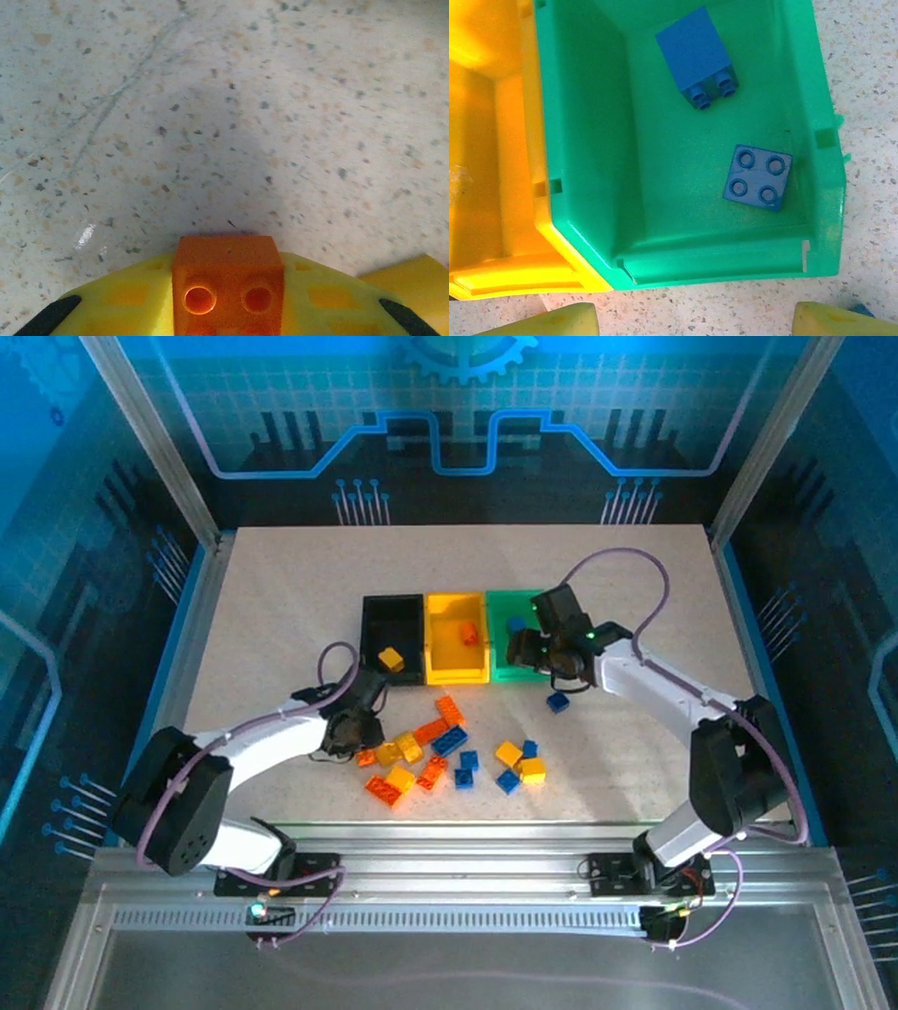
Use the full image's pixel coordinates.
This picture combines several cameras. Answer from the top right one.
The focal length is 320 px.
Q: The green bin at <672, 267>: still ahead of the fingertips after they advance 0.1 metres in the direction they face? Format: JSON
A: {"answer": false}
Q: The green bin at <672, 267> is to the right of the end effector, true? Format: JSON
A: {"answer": false}
